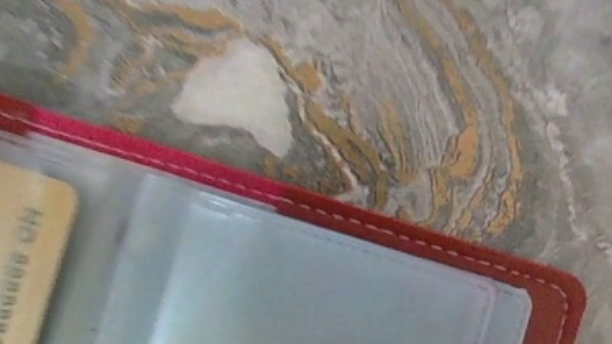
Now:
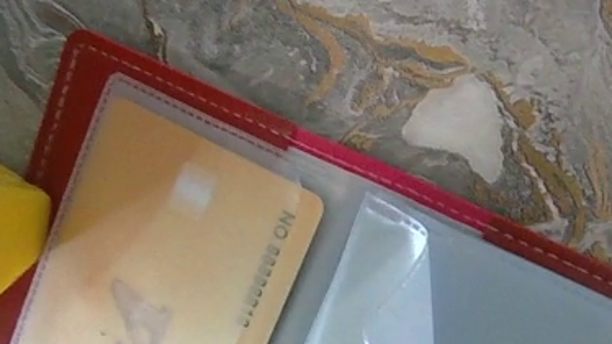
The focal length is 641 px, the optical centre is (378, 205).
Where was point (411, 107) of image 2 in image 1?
[181, 80]
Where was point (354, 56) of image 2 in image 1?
[105, 26]
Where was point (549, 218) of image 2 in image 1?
[347, 188]
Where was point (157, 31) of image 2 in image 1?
out of view
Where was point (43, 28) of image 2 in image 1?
out of view
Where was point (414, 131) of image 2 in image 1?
[188, 107]
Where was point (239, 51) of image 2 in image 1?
out of view
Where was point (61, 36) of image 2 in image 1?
out of view
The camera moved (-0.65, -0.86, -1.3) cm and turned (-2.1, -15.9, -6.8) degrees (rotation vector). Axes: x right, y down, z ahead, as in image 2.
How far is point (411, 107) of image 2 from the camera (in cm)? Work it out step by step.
Match in image 1: (181, 80)
Lens distortion: small
Without the rotation = (181, 80) rotated by (2.1, 15.9, 6.8) degrees = (380, 50)
Parallax in y = 50 - 107 = -57 px
Pixels from centre = 50 - 205 = -155 px
Depth = (focal length * move down - pixels from centre * move ahead) / parallax = (641 * (-0.86) - (-155) * (-1.3)) / (-57) = (-551.26 - 201.5) / (-57) = -752.76 / (-57) = 13.2 cm
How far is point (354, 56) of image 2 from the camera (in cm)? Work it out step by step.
Match in image 1: (105, 26)
Lens distortion: small
Without the rotation = (105, 26) rotated by (2.1, 15.9, 6.8) degrees = (318, -6)
Parallax in y = -6 - 56 = -62 px
Pixels from centre = -6 - 205 = -211 px
Depth = (focal length * move down - pixels from centre * move ahead) / parallax = (641 * (-0.86) - (-211) * (-1.3)) / (-62) = (-551.26 - 274.3) / (-62) = -825.56 / (-62) = 13.3 cm
